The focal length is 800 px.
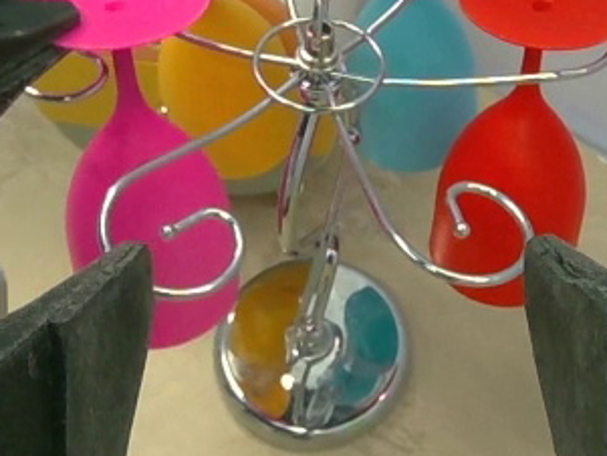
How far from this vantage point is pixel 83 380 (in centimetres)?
11.2

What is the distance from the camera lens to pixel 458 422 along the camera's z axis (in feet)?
1.913

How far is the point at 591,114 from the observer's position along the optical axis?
71.0 centimetres

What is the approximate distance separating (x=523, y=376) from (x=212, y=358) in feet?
0.770

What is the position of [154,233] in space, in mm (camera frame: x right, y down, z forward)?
(-64, 2, 348)

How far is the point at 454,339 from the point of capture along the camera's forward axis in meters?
0.616

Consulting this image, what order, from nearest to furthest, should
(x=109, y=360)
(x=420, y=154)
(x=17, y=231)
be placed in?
(x=109, y=360) < (x=420, y=154) < (x=17, y=231)

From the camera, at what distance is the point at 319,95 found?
334 millimetres

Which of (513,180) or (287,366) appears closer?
(513,180)

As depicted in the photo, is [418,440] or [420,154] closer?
[420,154]

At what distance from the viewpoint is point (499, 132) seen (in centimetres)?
38.0

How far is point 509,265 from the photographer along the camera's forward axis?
406mm

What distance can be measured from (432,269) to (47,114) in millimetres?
327

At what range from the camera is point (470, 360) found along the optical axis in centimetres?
60.7

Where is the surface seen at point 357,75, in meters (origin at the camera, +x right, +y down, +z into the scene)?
(0.023, -0.065, 0.334)

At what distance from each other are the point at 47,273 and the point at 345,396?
10.29 inches

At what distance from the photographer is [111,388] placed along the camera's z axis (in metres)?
0.125

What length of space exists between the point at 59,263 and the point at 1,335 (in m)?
0.576

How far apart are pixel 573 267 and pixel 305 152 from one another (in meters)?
0.241

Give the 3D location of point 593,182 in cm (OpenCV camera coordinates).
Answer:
(25.9, -4.0, 69.1)

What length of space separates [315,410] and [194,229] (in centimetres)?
25.4

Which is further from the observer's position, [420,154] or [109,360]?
[420,154]

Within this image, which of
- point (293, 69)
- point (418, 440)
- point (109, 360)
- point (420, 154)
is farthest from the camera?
point (418, 440)
